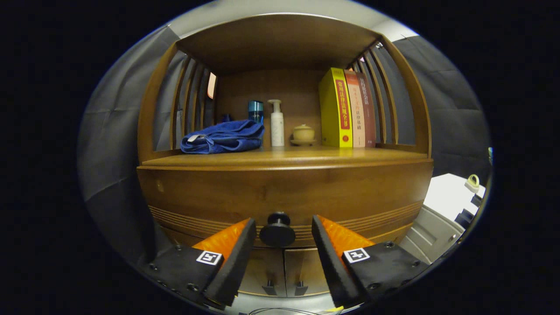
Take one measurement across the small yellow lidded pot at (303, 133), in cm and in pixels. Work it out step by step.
Actual size: about 7.6 cm
Edges: (291, 135), (314, 135)
Apparent size = 314 - 291 = 23 px
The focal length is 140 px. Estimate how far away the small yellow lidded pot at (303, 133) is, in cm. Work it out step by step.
Depth = focal length * actual size / apparent size = 140 * 7.6 / 23 = 46.3 cm
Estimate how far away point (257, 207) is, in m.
0.166
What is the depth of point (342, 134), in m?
0.355
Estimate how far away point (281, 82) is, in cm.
51.3
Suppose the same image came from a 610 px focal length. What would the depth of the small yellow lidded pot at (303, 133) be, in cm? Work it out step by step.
Depth = focal length * actual size / apparent size = 610 * 7.6 / 23 = 201.6 cm
